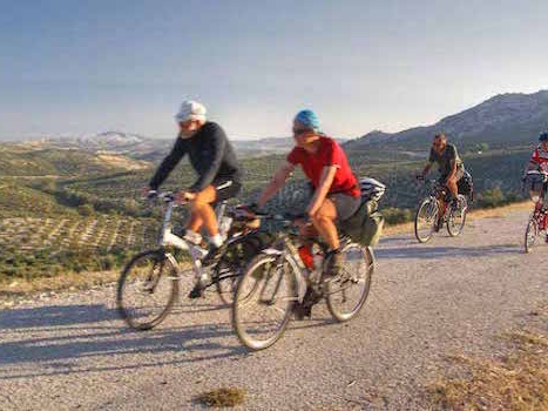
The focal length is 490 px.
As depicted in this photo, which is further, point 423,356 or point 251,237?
point 251,237

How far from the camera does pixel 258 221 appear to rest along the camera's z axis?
5341 mm

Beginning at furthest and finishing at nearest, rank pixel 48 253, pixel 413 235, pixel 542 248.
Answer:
pixel 48 253
pixel 413 235
pixel 542 248

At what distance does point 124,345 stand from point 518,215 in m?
13.4

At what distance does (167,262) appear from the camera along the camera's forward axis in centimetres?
496

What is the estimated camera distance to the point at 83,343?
15.3 ft

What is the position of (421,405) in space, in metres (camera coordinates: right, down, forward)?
(1.08, 1.46, 3.61)

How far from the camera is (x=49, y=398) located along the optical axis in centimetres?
364

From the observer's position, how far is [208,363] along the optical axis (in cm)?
429

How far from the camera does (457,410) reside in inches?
139

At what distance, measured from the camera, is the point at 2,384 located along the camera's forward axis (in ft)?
12.5

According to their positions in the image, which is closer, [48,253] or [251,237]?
[251,237]

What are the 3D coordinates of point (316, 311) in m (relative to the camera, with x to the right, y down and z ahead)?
(0.49, 1.24, 5.73)

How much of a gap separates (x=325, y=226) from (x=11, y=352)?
10.4 feet

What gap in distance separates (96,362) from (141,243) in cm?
4390

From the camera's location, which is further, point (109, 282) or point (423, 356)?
point (109, 282)

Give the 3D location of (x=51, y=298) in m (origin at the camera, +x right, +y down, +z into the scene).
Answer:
(-2.89, 1.21, 6.29)

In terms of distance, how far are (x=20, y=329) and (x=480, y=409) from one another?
14.3ft

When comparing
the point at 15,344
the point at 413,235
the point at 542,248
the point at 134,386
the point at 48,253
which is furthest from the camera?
the point at 48,253

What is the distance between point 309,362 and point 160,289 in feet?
5.62

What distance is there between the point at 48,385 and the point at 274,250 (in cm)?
220

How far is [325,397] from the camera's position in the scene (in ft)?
12.3

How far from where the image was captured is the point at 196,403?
11.8ft
